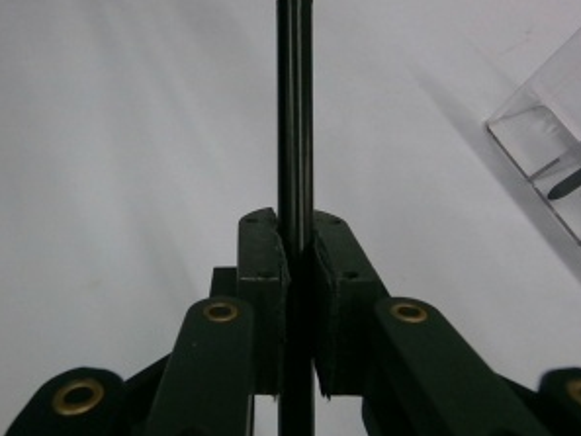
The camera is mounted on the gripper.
the point at (355,296) camera range: 6.8 centimetres
range to the point at (503,174): 24.8 centimetres
distance the point at (503,174) to the point at (466,249): 6.0 centimetres
distant one of the point at (79,350), the point at (458,182): The point at (458,182)
the point at (466,249) z-depth: 21.7 centimetres
